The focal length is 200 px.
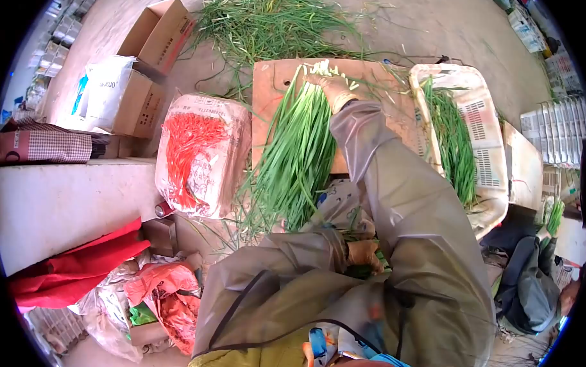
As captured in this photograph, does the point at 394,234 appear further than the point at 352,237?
No

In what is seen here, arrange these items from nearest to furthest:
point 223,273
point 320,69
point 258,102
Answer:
point 223,273 < point 320,69 < point 258,102

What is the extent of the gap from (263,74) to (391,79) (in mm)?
407

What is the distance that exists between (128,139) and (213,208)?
0.735m

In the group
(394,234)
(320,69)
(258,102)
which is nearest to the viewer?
(394,234)

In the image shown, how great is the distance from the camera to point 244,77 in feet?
2.783

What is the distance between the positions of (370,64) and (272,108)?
13.92 inches

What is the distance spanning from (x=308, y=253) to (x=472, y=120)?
955 mm

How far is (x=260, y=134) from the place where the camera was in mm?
555

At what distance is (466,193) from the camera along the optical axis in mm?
615

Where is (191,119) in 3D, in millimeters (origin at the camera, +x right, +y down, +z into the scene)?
(-381, -241, 642)

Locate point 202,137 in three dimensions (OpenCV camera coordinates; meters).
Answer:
(-0.331, -0.168, 0.656)

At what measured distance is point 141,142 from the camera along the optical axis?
86.9 centimetres

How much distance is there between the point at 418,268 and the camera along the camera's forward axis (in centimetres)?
19.1

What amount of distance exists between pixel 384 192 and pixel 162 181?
0.835 m

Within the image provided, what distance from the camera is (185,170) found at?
26.63 inches

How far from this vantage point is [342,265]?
1.174 ft

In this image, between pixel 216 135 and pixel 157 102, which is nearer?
pixel 216 135

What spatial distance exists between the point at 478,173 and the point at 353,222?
0.823 metres

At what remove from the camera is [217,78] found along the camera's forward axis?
85.2 cm

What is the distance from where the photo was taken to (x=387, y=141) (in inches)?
11.51

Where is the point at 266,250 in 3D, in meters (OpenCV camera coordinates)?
(-0.054, 0.135, 0.379)
